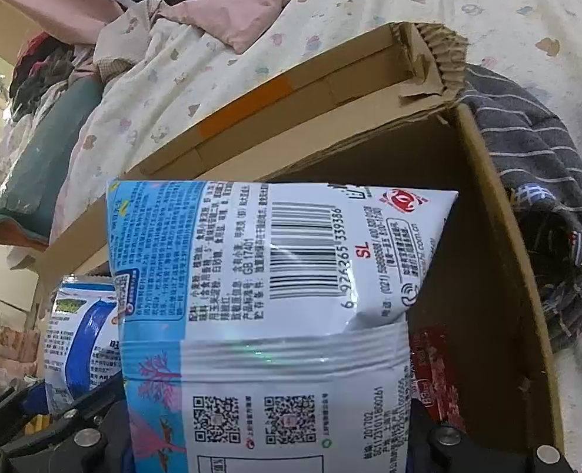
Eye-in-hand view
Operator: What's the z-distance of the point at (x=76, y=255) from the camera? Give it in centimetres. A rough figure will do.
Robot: approximately 26 cm
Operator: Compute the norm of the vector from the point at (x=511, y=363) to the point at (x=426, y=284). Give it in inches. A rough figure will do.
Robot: approximately 3 in
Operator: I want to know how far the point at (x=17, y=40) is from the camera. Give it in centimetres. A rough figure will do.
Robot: approximately 100 cm
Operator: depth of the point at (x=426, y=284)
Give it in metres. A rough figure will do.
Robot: approximately 0.20 m
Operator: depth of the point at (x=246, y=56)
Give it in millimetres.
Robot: approximately 541 mm
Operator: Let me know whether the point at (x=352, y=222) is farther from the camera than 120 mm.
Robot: nope
